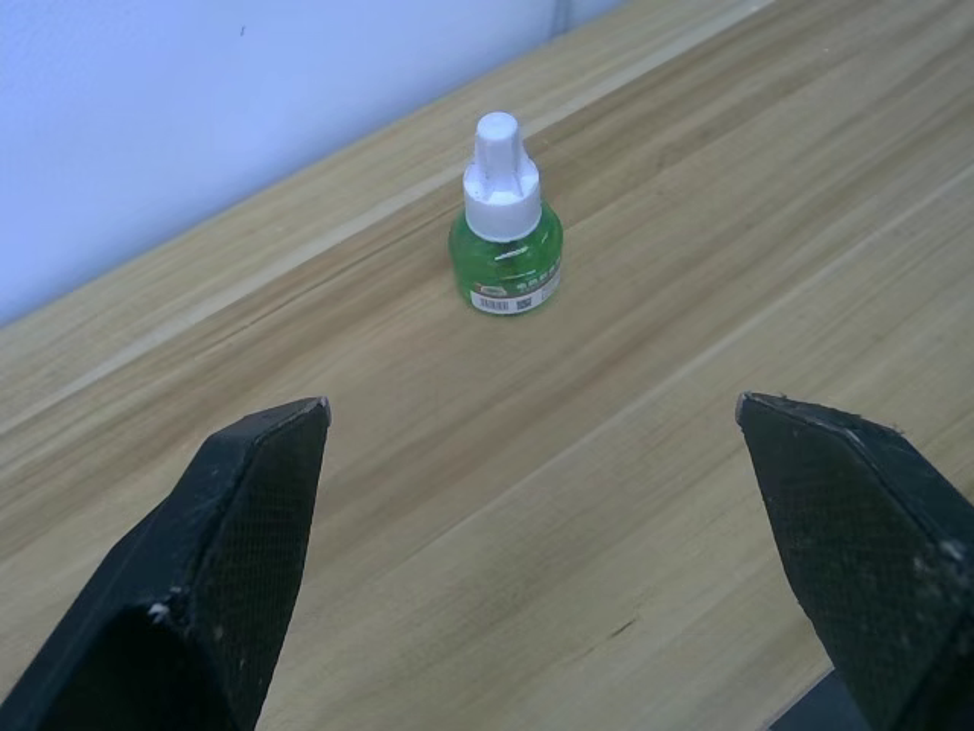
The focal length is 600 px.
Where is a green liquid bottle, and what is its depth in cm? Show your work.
Position in the image: (506, 235)
Opposite edges: (460, 213), (554, 213)
Size in pixels = 554 - 460 = 94 px
True size ~ 3.6 cm
Depth = focal length * true size / size in pixels = 600 * 3.6 / 94 = 23.0 cm
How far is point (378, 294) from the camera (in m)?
0.26
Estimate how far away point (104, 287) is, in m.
0.28
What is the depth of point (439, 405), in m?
0.23
